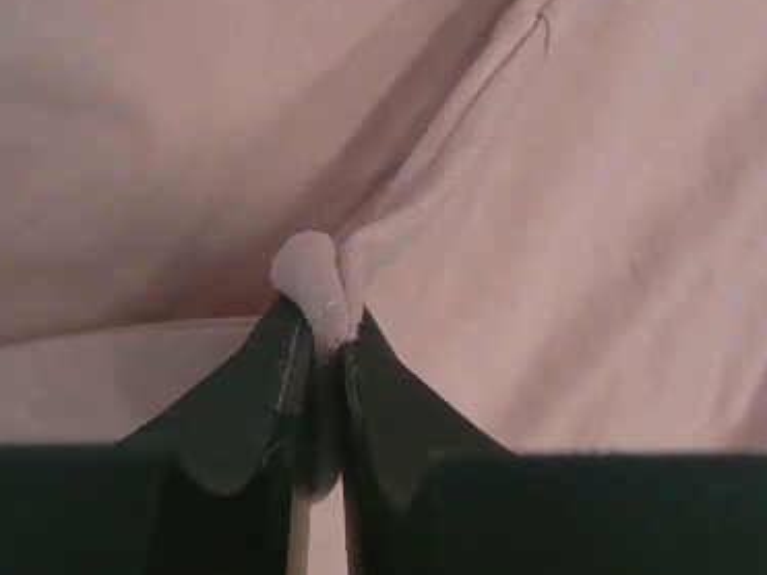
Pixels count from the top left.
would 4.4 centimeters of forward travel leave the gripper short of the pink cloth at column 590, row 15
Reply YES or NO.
YES.

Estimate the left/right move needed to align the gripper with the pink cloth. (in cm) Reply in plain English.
Taken left-right from the claw, the pink cloth is located 6.8 centimeters right.

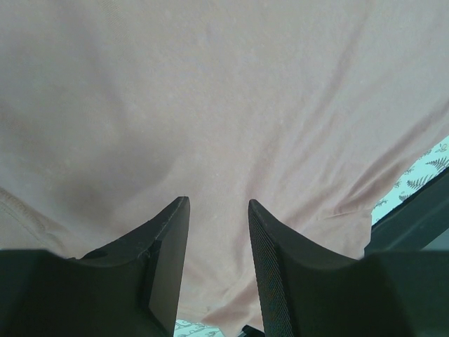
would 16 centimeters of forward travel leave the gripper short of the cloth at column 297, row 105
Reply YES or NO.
NO.

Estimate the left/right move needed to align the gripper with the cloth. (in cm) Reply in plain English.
Taken left-right from the claw, the cloth is located 6.1 centimeters right.

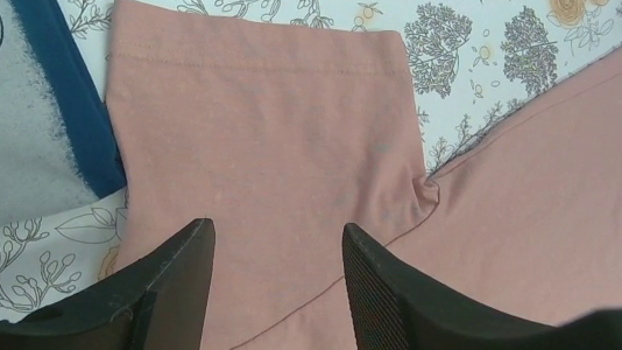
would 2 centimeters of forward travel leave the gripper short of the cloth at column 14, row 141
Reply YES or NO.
YES.

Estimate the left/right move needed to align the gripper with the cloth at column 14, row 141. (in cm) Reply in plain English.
Taken left-right from the claw, the cloth at column 14, row 141 is located 10.3 centimeters left.

